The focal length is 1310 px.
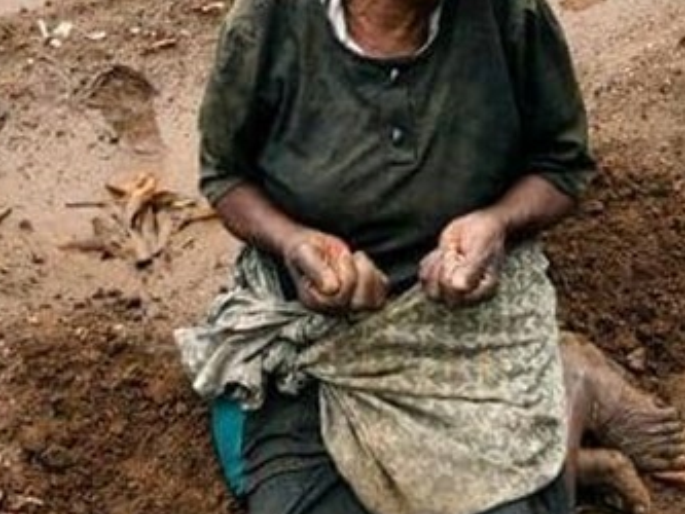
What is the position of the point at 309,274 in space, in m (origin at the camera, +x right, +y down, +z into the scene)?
(-0.05, 0.03, 2.25)

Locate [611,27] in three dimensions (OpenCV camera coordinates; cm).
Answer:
(96, -81, 456)

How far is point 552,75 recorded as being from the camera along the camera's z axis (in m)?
2.36

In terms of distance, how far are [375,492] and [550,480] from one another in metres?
0.32

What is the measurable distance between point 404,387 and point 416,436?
0.09 metres

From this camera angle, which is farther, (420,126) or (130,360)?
(130,360)

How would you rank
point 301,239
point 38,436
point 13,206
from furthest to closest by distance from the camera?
point 13,206 → point 38,436 → point 301,239

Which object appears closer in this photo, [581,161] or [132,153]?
[581,161]

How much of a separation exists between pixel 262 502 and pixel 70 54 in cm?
233

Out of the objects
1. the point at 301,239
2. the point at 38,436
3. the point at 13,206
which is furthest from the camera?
the point at 13,206

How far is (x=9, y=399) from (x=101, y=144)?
1322 millimetres

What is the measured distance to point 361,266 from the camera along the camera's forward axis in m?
2.23

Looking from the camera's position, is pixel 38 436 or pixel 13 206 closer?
pixel 38 436

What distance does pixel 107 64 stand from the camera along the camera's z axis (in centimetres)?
435

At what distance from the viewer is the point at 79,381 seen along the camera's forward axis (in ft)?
9.76

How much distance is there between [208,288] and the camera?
3548mm

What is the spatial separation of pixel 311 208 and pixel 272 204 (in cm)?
8

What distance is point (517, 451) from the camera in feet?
7.79

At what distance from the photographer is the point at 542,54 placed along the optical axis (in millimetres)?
2342

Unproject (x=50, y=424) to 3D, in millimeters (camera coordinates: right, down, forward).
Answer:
(-615, 351, 2884)

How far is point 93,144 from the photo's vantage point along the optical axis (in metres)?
4.09

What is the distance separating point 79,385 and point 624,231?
1449mm

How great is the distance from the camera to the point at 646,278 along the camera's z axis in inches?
132
